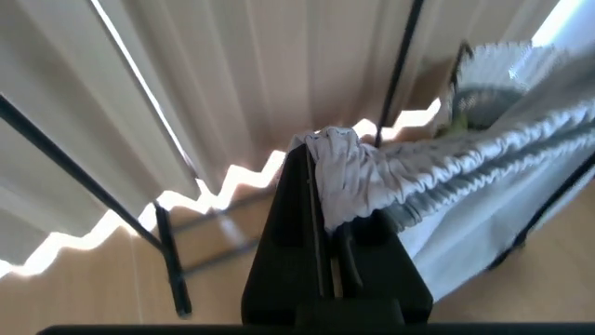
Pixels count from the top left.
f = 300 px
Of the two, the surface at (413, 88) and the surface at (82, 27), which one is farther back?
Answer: the surface at (413, 88)
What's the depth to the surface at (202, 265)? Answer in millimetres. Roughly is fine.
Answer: around 985 mm
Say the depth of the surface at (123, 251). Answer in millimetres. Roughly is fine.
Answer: around 1025 mm
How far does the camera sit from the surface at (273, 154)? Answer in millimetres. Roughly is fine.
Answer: around 1128 mm
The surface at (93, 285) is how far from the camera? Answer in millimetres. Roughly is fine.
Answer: around 970 mm
